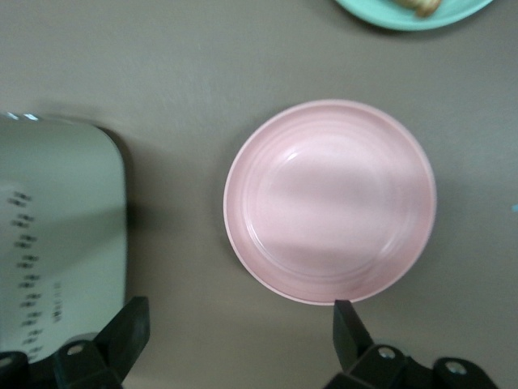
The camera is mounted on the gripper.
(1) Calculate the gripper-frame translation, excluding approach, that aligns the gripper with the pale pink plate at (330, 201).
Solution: right 8.0 centimetres and up 4.5 centimetres
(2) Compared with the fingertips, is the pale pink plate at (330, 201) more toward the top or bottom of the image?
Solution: top
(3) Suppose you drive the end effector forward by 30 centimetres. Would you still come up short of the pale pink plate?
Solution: no
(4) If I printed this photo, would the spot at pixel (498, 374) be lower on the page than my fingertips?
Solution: yes
